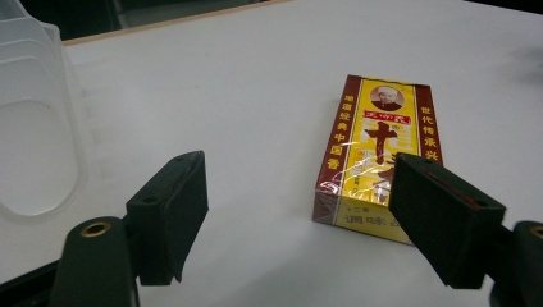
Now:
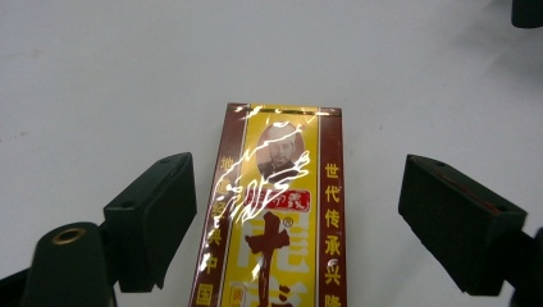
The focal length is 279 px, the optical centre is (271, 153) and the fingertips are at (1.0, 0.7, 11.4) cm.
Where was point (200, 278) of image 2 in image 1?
[333, 143]
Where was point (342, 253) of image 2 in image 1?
[437, 146]
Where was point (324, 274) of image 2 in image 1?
[425, 154]
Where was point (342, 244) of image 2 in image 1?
[437, 143]
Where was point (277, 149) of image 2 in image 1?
[384, 96]
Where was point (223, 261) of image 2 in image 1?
[349, 137]
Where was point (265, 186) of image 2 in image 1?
[378, 110]
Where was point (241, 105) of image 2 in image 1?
[357, 76]
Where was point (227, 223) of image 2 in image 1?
[351, 122]
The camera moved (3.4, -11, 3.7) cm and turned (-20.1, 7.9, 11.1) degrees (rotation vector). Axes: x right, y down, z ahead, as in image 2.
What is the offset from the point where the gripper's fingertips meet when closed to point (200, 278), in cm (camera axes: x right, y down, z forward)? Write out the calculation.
In image 1: (333, 143)
Lens distortion: small
Without the rotation = (333, 143) rotated by (20.1, -7.9, -11.1) degrees = (284, 32)
Parallax in y = 32 - 278 = -246 px
Pixels from centre = 32 - 153 = -121 px
Depth = (focal length * move down - pixels from centre * move ahead) / parallax = (279 * (-11) - (-121) * 3.7) / (-246) = (-3069 - (-447.7)) / (-246) = -2621.3 / (-246) = 10.7 cm
Right of the camera = (x - centre x) * depth / focal length = (200 - 271) * 10.7 / 279 = -2.7 cm
Down from the camera = (y - centre y) * depth / focal length = (278 - 153) * 10.7 / 279 = 4.8 cm
Offset = (right, down, depth) - fingertips = (-2.7, 4.8, 10.7) - (1.0, 0.7, 11.4) = (-3.7, 4.1, -0.7) cm
Is that point where the fingertips would close? no
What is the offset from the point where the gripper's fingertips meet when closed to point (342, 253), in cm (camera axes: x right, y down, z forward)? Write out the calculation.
In image 1: (437, 146)
Lens distortion: small
Without the rotation = (437, 146) rotated by (20.1, -7.9, -11.1) degrees = (387, 17)
Parallax in y = 17 - 253 = -236 px
Pixels from centre = 17 - 153 = -136 px
Depth = (focal length * move down - pixels from centre * move ahead) / parallax = (279 * (-11) - (-136) * 3.7) / (-236) = (-3069 - (-503.2)) / (-236) = -2565.8 / (-236) = 10.9 cm
Right of the camera = (x - centre x) * depth / focal length = (342 - 271) * 10.9 / 279 = 2.8 cm
Down from the camera = (y - centre y) * depth / focal length = (253 - 153) * 10.9 / 279 = 3.9 cm
Offset = (right, down, depth) - fingertips = (2.8, 3.9, 10.9) - (1.0, 0.7, 11.4) = (1.8, 3.2, -0.5) cm
Is that point where the fingertips would close? no
